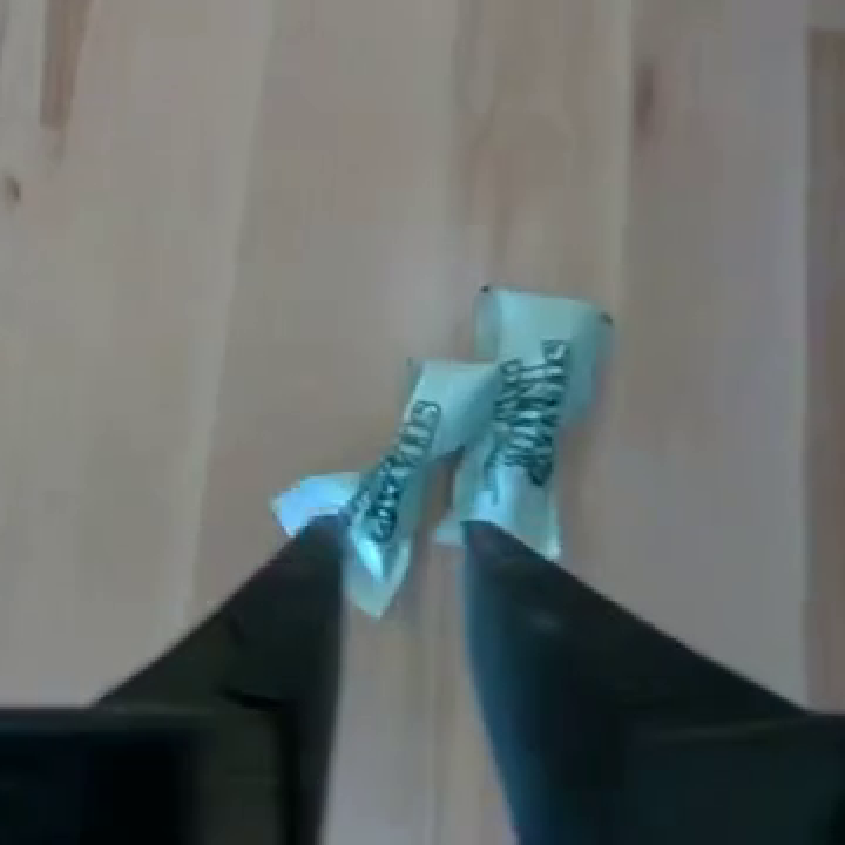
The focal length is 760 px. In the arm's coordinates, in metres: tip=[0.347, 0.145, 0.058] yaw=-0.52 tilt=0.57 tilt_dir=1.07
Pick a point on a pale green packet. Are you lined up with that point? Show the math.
Pale green packet: pixel (376, 496)
Going straight down, the gripper lands at: (396, 575)
Error right in the picture ≈ -0.004 m
Error up in the picture ≈ 0.016 m
Picture right, in the arm's axes = (cos(yaw), sin(yaw)) = (cos(-0.52), sin(-0.52)) = (0.868, -0.497)
Picture up, in the arm's axes = (-sin(yaw), cos(yaw)) = (0.497, 0.868)
Move = error right × picture right + error up × picture up = -0.004 × (0.868, -0.497) + 0.016 × (0.497, 0.868) = (0.004, 0.016) m
New position = tip + move = (0.347, 0.145) + (0.004, 0.016) = (0.351, 0.161) m
Distance to move = √(0.004² + 0.016²) = 0.016 m
Lined up (within 0.02 m)? 0.016 < 0.02, so yes
